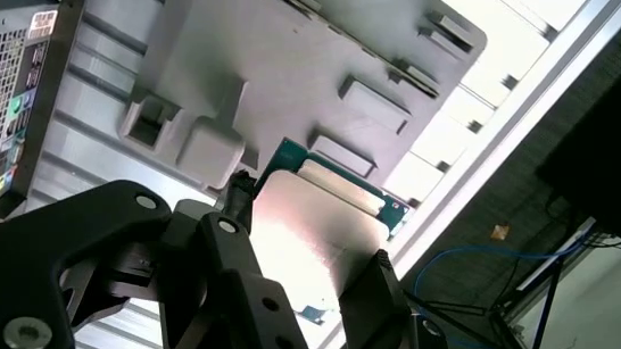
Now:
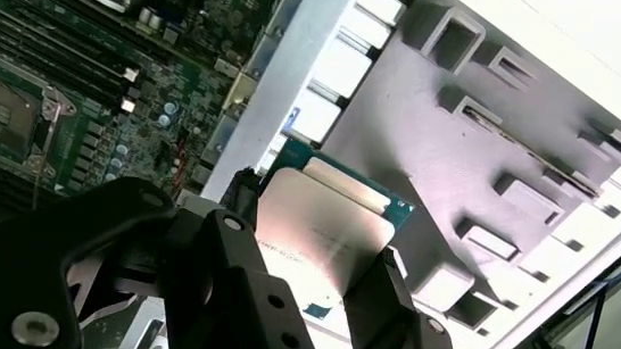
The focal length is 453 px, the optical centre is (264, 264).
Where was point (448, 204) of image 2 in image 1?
[293, 113]
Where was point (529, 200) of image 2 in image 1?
[375, 106]
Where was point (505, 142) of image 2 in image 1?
[339, 38]
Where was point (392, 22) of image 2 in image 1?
out of view
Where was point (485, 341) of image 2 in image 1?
hidden
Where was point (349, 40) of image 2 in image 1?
out of view
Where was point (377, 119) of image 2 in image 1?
[200, 14]
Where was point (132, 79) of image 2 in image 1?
out of view
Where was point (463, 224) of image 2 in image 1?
[313, 137]
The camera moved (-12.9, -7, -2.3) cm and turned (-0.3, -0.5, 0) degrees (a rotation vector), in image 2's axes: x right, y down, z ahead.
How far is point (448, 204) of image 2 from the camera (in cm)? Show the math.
Same point in image 1: (293, 113)
Lens distortion: small
Corrected for the turn = (293, 113) rotated by (0.3, 0.5, 0) degrees = (297, 110)
Parallax in x = 297 - 448 = -151 px
Pixels from centre = 297 - 264 = 33 px
Depth = (focal length * move right - pixels from centre * move ahead) / parallax = (453 * (-12.9) - 33 * (-2.3)) / (-151) = (-5843.7 - (-75.9)) / (-151) = -5767.8 / (-151) = 38.2 cm
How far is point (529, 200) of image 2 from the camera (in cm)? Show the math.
Same point in image 1: (375, 106)
Lens distortion: small
Corrected for the turn = (375, 106) rotated by (0.3, 0.5, 0) degrees = (379, 103)
Parallax in x = 379 - 529 = -150 px
Pixels from centre = 379 - 264 = 115 px
Depth = (focal length * move right - pixels from centre * move ahead) / parallax = (453 * (-12.9) - 115 * (-2.3)) / (-150) = (-5843.7 - (-264.5)) / (-150) = -5579.2 / (-150) = 37.2 cm
